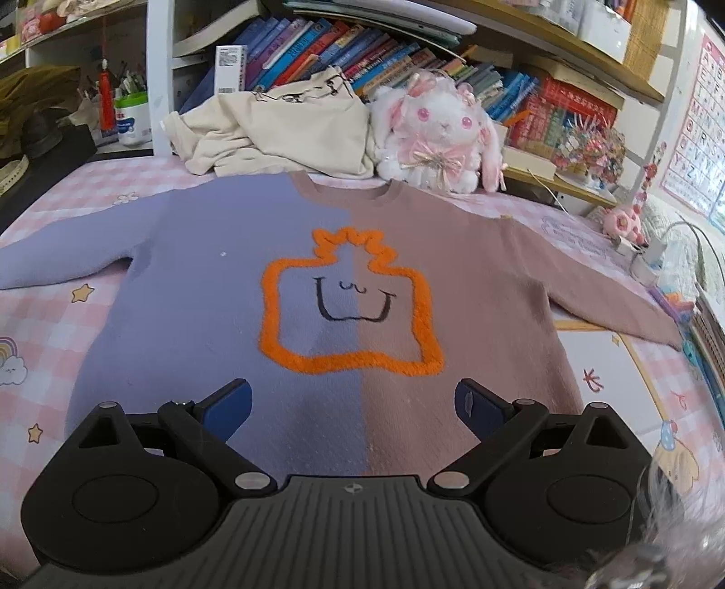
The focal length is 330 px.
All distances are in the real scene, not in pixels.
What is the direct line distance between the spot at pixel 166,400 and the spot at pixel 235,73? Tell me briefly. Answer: The distance is about 48.1 cm.
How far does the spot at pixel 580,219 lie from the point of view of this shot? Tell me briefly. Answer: Roughly 53.5 cm from the viewpoint.
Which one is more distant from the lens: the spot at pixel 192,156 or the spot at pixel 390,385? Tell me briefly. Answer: That would be the spot at pixel 192,156.
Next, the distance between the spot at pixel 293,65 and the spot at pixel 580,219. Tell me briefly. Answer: Roughly 59.9 cm.
